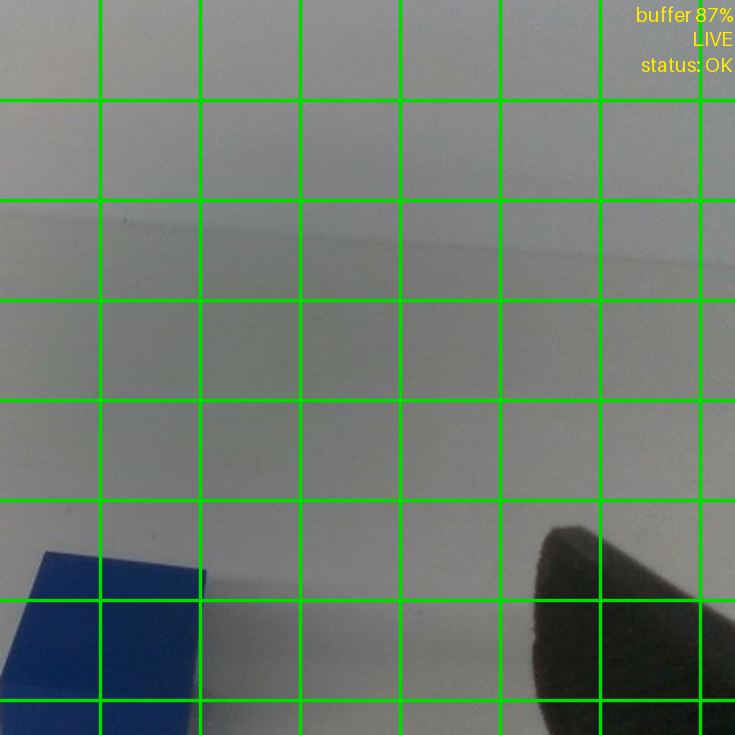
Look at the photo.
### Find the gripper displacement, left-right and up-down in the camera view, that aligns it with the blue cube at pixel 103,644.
Left by 0.038 meters, down by 0.096 meters.

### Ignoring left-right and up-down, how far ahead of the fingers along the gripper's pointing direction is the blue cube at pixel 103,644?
0.111 meters.

